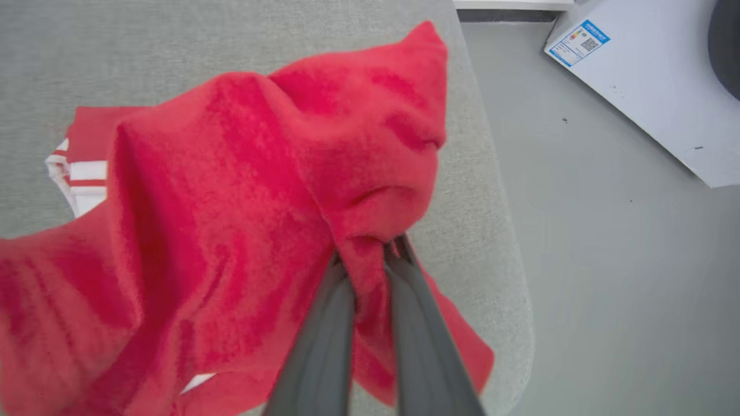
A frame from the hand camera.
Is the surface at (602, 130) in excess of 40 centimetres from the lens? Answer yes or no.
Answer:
Yes
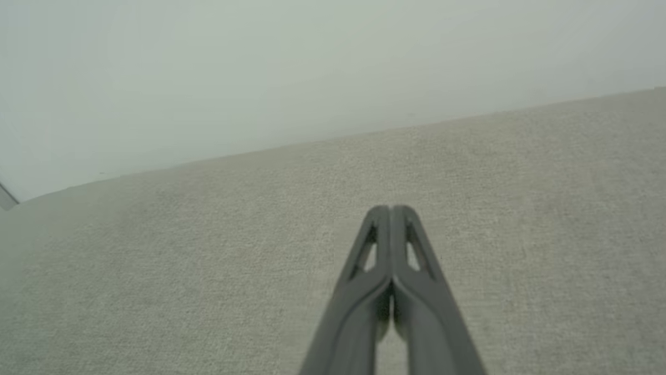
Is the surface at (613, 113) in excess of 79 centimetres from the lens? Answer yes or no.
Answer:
No
